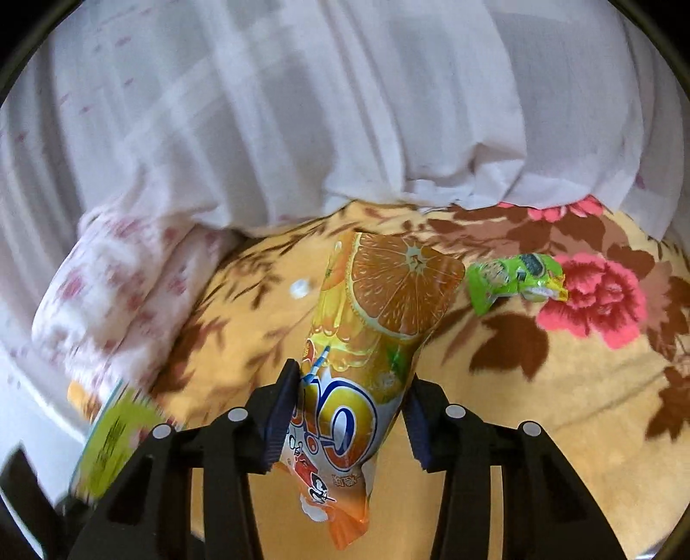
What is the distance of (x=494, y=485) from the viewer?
0.154m

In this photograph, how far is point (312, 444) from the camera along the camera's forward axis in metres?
0.096

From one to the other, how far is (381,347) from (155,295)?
562 mm

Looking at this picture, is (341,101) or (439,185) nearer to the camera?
(341,101)

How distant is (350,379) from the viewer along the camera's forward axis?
8.5 centimetres

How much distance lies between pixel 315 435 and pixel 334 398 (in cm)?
2.2

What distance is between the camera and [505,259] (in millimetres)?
289

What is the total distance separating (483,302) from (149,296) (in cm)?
60.4

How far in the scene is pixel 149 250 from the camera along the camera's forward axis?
0.430 metres

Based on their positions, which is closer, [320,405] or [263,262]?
[320,405]

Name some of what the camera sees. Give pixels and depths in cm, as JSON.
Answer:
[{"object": "orange juice pouch", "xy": [371, 336], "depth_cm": 8.4}]

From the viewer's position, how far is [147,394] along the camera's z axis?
372 mm

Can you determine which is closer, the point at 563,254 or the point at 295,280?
the point at 563,254

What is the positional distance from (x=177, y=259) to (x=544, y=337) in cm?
69.6

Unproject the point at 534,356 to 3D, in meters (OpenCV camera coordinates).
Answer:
(0.209, 0.065, 0.239)

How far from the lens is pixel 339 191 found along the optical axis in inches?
21.80

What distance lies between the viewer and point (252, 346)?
1.291ft

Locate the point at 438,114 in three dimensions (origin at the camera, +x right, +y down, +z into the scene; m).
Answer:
(0.157, -0.318, 0.357)
